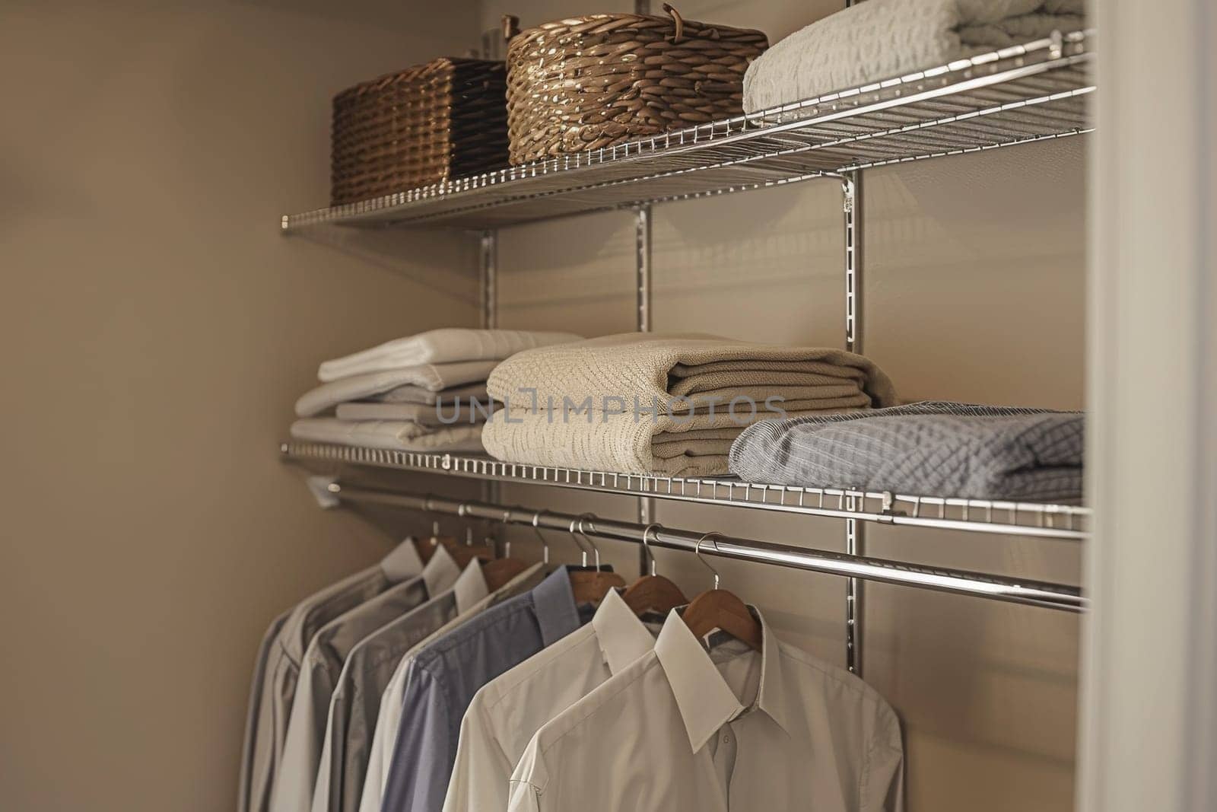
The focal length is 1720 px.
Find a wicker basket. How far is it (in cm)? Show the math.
Pixel: (417, 128)
Endpoints: (332, 162), (505, 89)
Size in pixels = sqrt((505 - 332)^2 + (162 - 89)^2) = 188 px
Physical size: about 25.6 cm
Distance = focal length * physical size / size in pixels = 1720 * 25.6 / 188 = 234.2 cm
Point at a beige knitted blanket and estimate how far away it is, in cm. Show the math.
Pixel: (665, 398)
Endpoints: (486, 424), (888, 380)
Size in pixels = sqrt((888 - 486)^2 + (424 - 380)^2) = 404 px
Physical size: about 44.8 cm
Distance = focal length * physical size / size in pixels = 1720 * 44.8 / 404 = 190.7 cm
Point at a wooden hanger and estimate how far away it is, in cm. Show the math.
Pixel: (722, 611)
Endpoints: (694, 549), (756, 651)
Size in pixels = sqrt((756 - 694)^2 + (651 - 549)^2) = 119 px
Physical size: about 13.8 cm
Distance = focal length * physical size / size in pixels = 1720 * 13.8 / 119 = 199.5 cm
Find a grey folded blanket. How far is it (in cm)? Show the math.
Pixel: (922, 452)
Endpoints: (732, 450), (1082, 452)
Size in pixels = sqrt((1082 - 732)^2 + (452 - 450)^2) = 350 px
Physical size: about 32.9 cm
Distance = focal length * physical size / size in pixels = 1720 * 32.9 / 350 = 161.7 cm
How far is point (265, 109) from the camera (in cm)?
251.7
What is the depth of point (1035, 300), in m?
1.918
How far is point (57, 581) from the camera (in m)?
2.329
